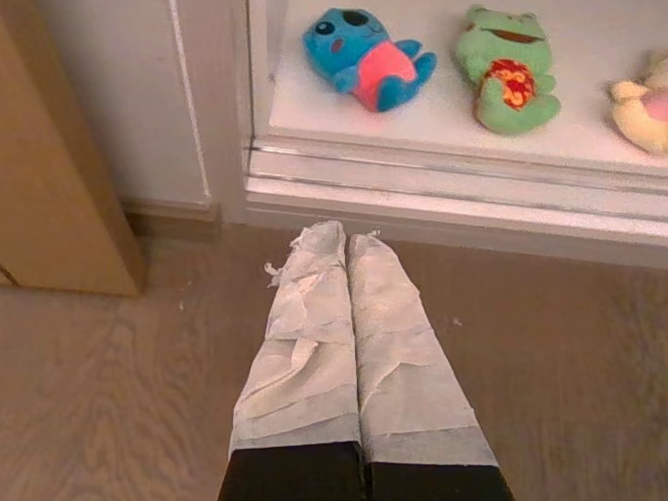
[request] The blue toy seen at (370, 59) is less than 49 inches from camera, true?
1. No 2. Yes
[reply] 2
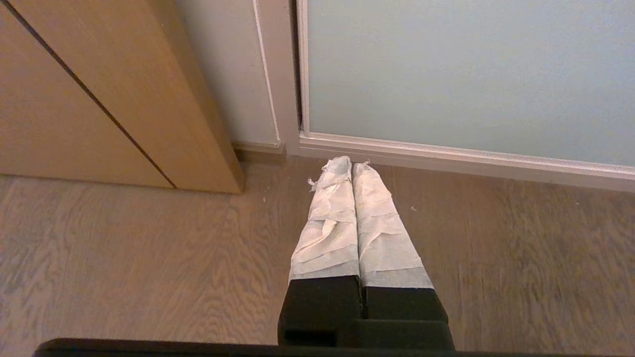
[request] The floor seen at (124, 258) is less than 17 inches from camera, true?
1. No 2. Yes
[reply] 1
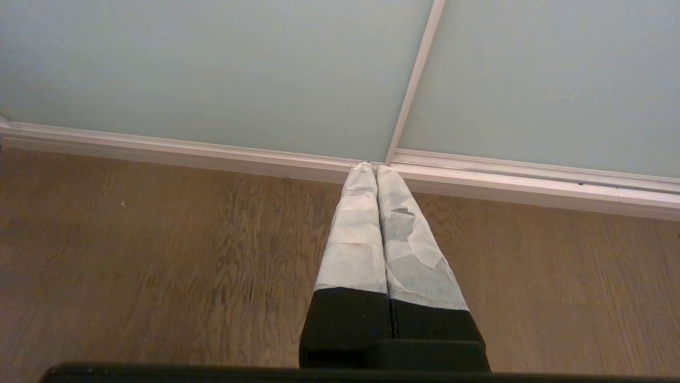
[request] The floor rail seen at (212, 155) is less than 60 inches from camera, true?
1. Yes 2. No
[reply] 1
